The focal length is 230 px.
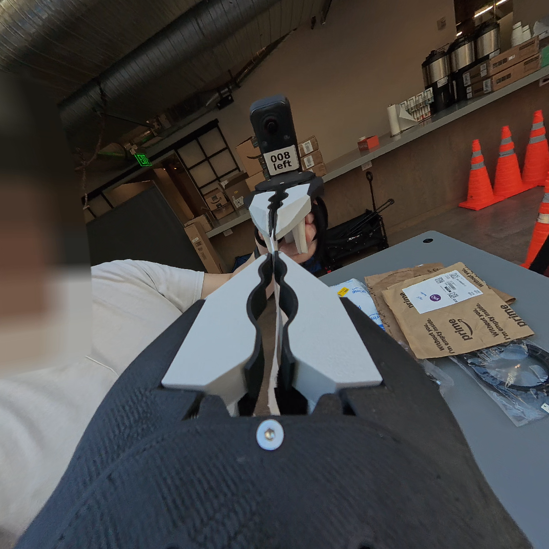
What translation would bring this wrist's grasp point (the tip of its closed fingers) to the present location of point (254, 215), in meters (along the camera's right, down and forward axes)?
(-0.017, -0.041, 0.057)

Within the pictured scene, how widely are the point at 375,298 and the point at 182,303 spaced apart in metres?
0.565

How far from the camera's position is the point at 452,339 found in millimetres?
537

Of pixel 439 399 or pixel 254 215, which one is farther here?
pixel 254 215

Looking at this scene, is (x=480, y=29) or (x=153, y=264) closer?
(x=153, y=264)

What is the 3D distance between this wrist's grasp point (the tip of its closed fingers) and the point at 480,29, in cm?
398.7

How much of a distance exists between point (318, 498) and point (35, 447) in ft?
1.332

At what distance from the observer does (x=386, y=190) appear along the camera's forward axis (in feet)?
9.007

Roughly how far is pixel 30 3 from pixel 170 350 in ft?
7.504

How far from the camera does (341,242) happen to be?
257.6cm

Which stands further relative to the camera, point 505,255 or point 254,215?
point 505,255

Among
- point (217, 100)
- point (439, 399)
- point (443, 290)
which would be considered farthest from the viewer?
point (217, 100)

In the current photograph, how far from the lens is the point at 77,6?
4.243ft

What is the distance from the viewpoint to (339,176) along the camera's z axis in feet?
8.769

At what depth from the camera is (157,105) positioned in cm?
272.4

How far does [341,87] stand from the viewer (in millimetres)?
4028

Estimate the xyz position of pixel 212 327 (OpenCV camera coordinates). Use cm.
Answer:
(-2.2, 1.9, 8.2)

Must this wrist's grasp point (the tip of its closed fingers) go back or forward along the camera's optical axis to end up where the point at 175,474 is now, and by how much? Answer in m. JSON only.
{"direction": "back", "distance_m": 0.109}

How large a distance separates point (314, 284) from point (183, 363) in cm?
6.1

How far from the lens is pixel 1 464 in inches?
9.99

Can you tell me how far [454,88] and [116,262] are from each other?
3.778 metres

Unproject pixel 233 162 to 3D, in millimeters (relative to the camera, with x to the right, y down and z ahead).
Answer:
(-816, -2205, 4548)

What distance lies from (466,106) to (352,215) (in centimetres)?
137.8

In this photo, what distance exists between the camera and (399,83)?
13.177ft

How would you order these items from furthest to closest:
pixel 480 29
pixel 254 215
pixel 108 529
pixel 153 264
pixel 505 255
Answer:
pixel 480 29, pixel 505 255, pixel 153 264, pixel 254 215, pixel 108 529

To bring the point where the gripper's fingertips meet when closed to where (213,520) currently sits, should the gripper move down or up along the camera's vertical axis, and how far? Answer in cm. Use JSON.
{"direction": "down", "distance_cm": 5.5}

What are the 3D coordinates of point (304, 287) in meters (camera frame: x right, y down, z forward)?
(0.014, 0.006, 0.102)
